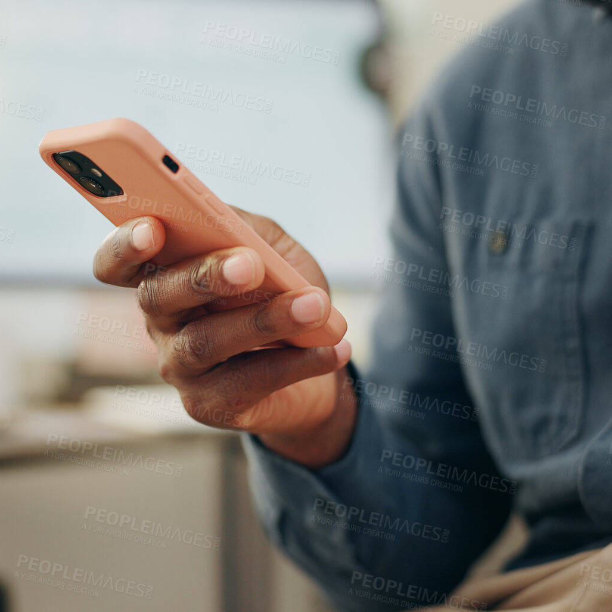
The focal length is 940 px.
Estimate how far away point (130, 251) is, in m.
0.370
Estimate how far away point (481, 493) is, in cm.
58.0
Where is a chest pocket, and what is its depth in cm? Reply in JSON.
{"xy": [529, 337], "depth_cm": 51.3}
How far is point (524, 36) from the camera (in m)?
0.571
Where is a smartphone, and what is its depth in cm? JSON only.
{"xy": [171, 200], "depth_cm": 36.2}
